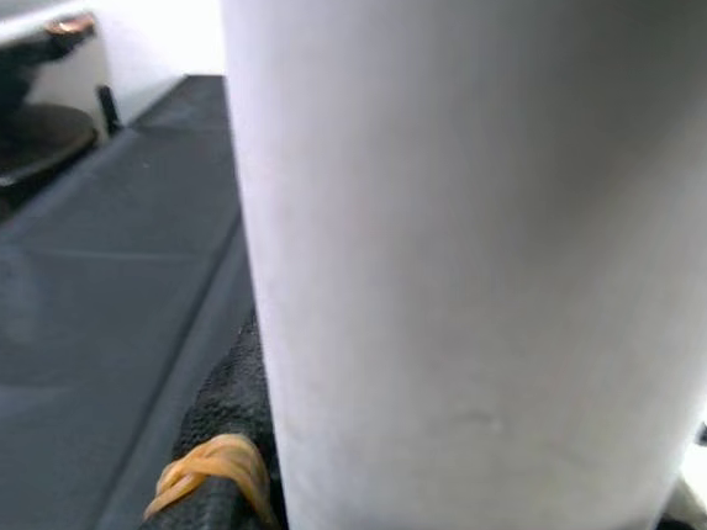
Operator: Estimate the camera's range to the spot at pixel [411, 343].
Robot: 4.8 cm.
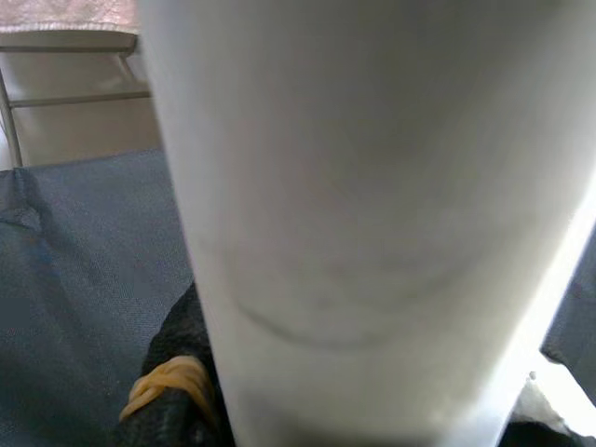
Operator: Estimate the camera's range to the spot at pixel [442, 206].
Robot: 4.3 cm.
